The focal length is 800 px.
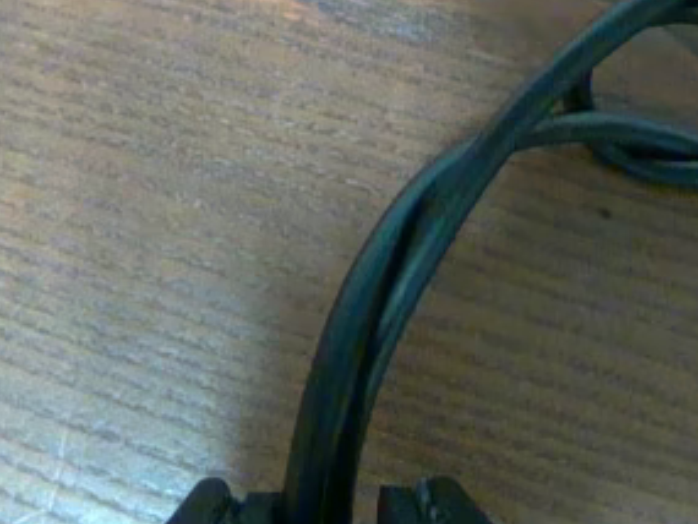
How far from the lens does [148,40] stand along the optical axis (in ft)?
0.436

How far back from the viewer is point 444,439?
124 millimetres

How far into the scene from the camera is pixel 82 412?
0.127 meters

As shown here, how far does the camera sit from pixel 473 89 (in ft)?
0.427

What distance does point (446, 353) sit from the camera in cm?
12.6

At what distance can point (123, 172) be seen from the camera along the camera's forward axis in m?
0.131

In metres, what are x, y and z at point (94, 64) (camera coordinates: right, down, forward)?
(-0.043, -0.033, 0.133)

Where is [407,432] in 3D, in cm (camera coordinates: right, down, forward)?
(0.9, 2.6, 12.5)

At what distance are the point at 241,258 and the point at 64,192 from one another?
3.2 cm

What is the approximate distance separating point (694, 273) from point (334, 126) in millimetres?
62

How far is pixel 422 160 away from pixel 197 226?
0.038 m

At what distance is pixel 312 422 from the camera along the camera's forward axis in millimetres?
111

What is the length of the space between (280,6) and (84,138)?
4.0cm

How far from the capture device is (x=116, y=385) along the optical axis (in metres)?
0.127

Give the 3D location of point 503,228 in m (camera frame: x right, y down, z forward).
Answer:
(0.024, -0.005, 0.128)

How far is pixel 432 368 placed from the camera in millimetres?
125

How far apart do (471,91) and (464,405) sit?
50mm

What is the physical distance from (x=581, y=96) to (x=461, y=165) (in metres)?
0.023
